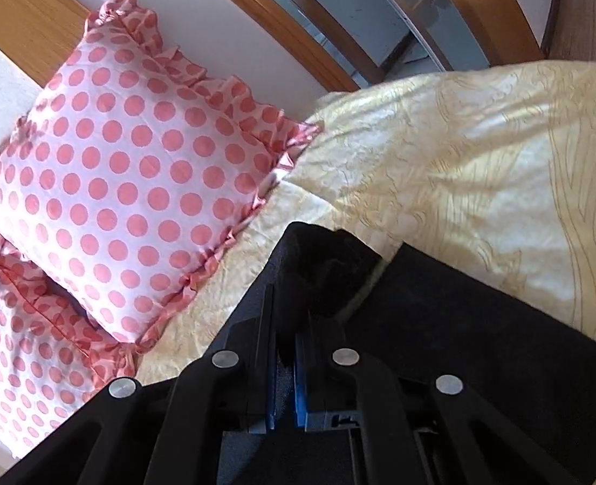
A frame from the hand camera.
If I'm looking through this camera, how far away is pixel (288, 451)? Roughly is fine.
~17 cm
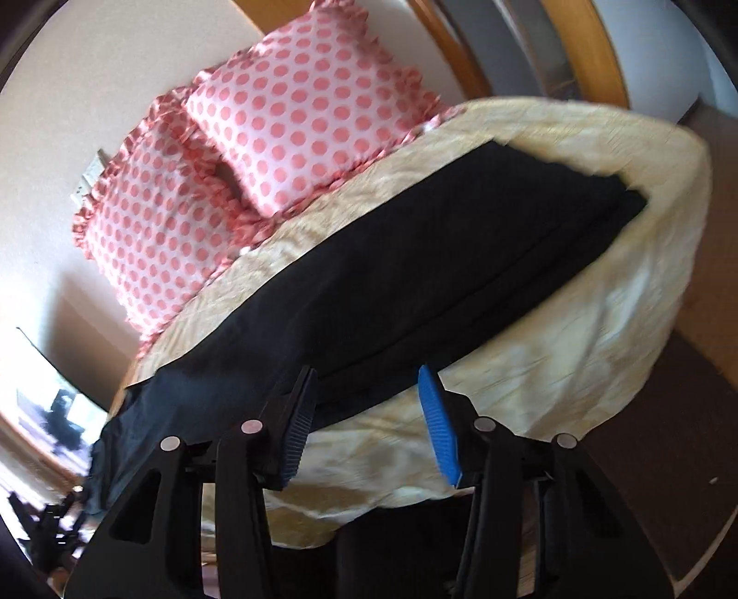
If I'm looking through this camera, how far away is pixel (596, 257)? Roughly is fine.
~11 cm
